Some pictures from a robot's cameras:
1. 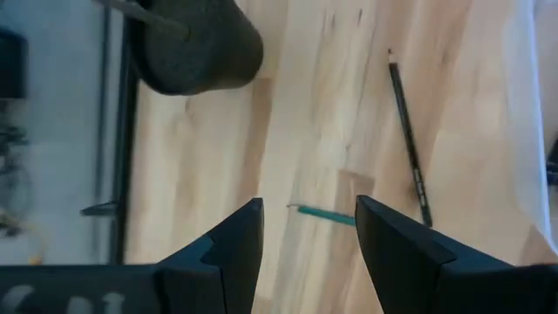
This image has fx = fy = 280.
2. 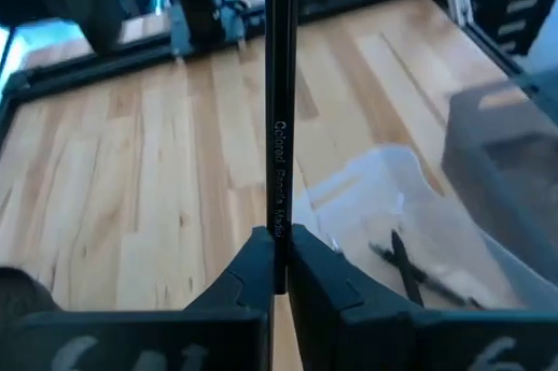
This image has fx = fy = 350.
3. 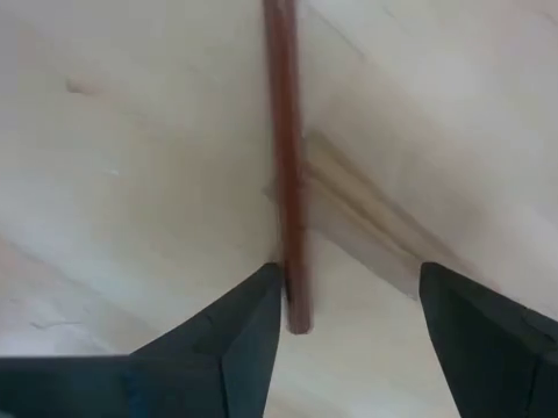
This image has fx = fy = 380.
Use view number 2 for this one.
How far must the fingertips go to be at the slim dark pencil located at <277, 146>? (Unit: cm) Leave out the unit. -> 3.5
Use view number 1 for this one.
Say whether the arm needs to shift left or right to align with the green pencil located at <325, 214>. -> right
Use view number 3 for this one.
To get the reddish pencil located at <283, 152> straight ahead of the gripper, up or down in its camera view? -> up
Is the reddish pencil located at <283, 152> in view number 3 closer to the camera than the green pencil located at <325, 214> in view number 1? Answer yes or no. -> yes
